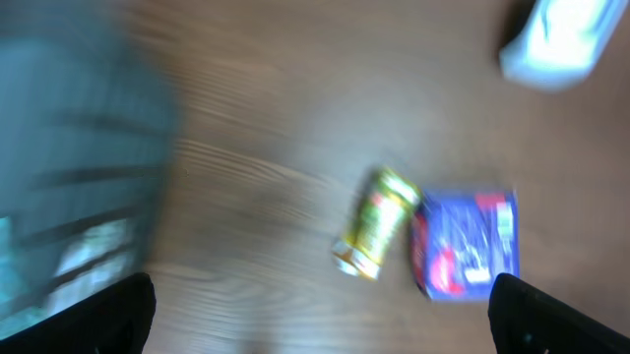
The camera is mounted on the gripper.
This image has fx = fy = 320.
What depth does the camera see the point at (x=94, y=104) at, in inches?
15.1 inches or so.
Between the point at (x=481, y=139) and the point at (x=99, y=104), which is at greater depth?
The point at (x=481, y=139) is more distant.
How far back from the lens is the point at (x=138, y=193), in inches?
Depth: 15.5 inches.
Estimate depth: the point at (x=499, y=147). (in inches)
The depth is 17.6 inches.
